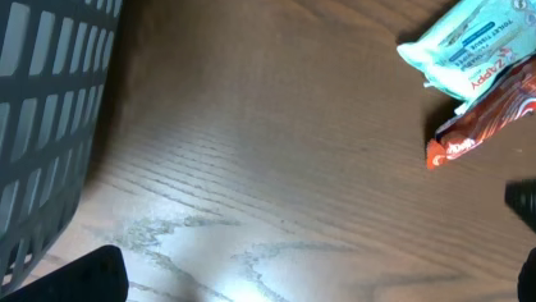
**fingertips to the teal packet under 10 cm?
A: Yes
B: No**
B

